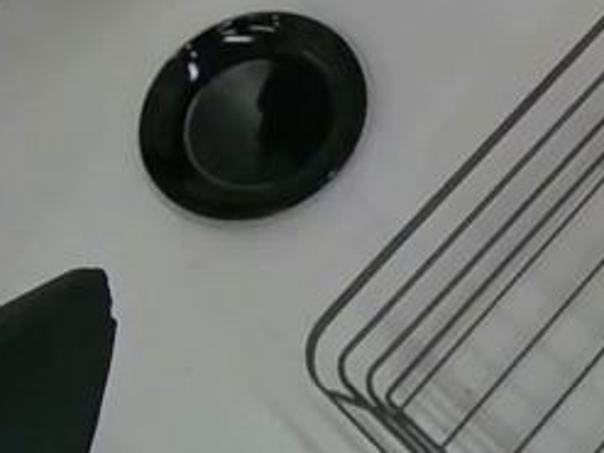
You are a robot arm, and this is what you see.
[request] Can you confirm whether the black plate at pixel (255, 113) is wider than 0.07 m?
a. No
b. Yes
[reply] b
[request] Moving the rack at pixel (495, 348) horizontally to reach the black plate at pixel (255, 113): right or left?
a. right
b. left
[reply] b
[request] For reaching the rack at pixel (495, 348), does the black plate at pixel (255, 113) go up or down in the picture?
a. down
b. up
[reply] a
